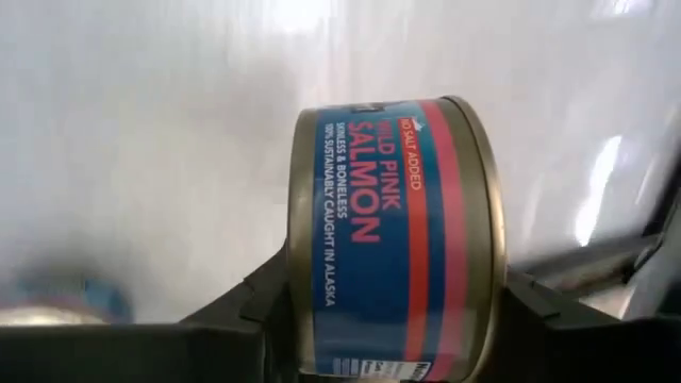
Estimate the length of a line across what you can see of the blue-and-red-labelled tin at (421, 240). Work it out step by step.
True span ~ 4.5 cm
Edges: (289, 249), (502, 236)
Span in pixels = sqrt((502 - 289)**2 + (249 - 236)**2) = 213 px
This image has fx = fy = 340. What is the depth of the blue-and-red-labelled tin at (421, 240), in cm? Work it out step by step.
Depth = focal length * true span / span in pixels = 340 * 4.5 / 213 = 7.2 cm
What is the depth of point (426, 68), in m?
0.235
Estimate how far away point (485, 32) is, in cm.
23.9
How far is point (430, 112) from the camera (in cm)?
8.6
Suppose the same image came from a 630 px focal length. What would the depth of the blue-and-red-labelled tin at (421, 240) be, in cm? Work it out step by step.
Depth = focal length * true span / span in pixels = 630 * 4.5 / 213 = 13.3 cm
